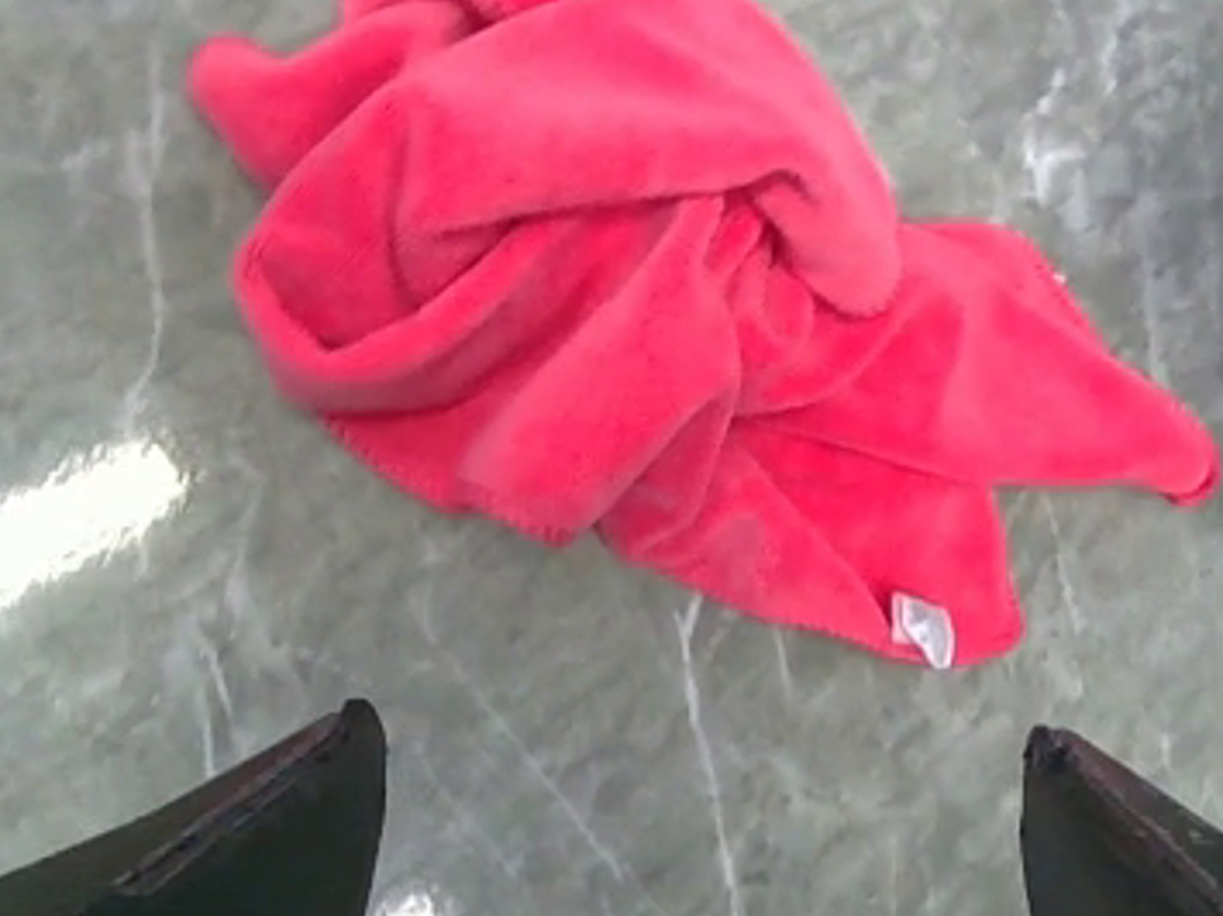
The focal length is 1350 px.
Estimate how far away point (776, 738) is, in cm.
40.2
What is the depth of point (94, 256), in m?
0.333
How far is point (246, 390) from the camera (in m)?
0.346
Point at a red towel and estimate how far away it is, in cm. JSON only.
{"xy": [587, 270], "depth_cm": 31.1}
